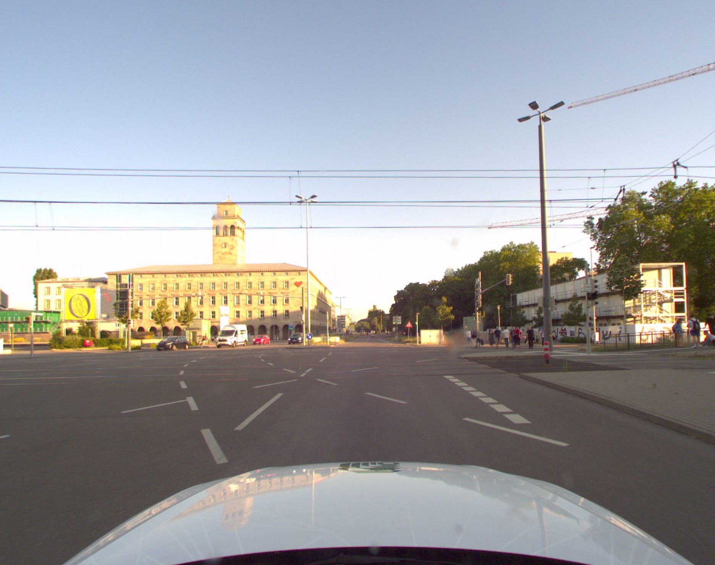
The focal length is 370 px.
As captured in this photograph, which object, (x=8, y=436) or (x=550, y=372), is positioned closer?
(x=8, y=436)

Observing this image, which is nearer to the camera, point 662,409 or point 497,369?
point 662,409

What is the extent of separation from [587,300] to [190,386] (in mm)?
53618

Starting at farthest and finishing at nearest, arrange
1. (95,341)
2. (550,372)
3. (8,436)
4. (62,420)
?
(95,341) → (550,372) → (62,420) → (8,436)

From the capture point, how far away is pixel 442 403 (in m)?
6.79

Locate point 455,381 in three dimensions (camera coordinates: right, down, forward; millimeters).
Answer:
(2608, 2627, 9600)

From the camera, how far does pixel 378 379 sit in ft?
34.3

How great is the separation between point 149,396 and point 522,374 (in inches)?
375

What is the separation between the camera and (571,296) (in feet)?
176

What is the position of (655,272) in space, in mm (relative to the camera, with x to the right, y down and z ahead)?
(34933, -1049, 43037)

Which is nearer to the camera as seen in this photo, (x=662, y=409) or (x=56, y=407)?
(x=662, y=409)

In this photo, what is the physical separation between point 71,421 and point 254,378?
5.44 m

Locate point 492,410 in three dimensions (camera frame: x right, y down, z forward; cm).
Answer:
(232, 217, 612)

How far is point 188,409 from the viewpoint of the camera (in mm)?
6861

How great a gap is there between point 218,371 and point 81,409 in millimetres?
6696

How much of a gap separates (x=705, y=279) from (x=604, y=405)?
200ft

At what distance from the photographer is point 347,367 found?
14.1 metres

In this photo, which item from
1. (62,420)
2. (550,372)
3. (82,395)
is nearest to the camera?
(62,420)

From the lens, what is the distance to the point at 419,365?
14.6m

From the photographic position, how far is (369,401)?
7.21 m

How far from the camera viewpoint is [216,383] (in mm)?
10273

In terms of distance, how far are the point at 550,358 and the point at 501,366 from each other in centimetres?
468

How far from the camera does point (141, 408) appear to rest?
6989 mm
